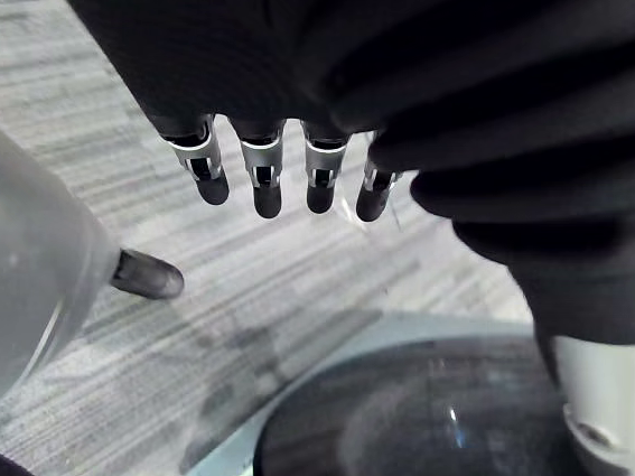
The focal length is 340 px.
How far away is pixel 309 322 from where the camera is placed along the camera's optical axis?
691mm

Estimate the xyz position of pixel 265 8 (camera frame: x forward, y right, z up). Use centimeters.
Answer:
(6.4, -0.9, 4.2)

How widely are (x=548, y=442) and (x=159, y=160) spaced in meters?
0.617

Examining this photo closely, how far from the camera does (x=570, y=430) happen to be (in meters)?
0.127

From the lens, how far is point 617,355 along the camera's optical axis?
0.082 meters

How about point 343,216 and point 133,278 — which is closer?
point 133,278

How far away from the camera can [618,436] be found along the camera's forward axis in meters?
0.112

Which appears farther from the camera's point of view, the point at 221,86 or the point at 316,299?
the point at 316,299

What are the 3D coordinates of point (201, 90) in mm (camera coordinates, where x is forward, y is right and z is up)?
(89, -30, 38)

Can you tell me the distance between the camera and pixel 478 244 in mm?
79

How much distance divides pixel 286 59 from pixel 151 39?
2.9 centimetres

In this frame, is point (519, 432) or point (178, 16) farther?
point (519, 432)

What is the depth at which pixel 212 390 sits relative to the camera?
0.606 metres

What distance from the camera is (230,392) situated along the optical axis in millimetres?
619

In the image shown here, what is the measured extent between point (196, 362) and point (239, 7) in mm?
622

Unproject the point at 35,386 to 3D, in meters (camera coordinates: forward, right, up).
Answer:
(0.506, -0.406, -0.215)

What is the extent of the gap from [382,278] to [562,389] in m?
0.670

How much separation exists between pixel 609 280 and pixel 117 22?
0.109 metres

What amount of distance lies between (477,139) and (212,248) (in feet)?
1.962

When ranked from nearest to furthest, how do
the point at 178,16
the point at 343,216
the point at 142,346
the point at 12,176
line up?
the point at 178,16 → the point at 12,176 → the point at 142,346 → the point at 343,216

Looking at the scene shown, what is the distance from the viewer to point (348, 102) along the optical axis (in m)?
0.072

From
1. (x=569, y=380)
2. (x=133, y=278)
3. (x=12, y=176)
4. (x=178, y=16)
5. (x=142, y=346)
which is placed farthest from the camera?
(x=142, y=346)

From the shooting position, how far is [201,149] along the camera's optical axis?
0.137 m
